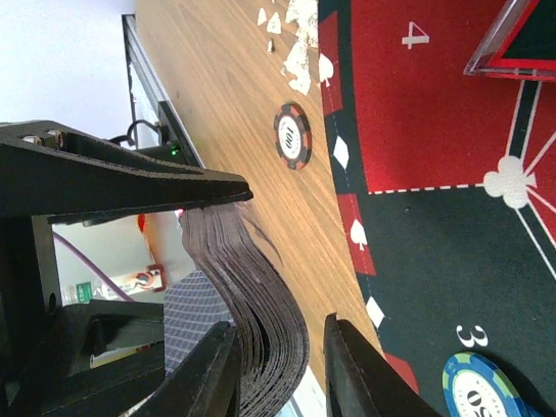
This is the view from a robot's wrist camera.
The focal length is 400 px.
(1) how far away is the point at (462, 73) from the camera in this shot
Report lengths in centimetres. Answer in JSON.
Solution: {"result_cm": 13.0}
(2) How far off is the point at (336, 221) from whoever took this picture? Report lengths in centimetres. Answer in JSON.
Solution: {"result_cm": 22.4}
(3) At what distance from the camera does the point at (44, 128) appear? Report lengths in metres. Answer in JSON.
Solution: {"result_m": 0.131}
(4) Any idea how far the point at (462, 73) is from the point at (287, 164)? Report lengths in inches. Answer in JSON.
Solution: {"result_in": 5.3}
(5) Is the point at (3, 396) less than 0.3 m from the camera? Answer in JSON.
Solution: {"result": true}
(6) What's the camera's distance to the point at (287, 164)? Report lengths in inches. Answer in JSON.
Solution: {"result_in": 10.0}
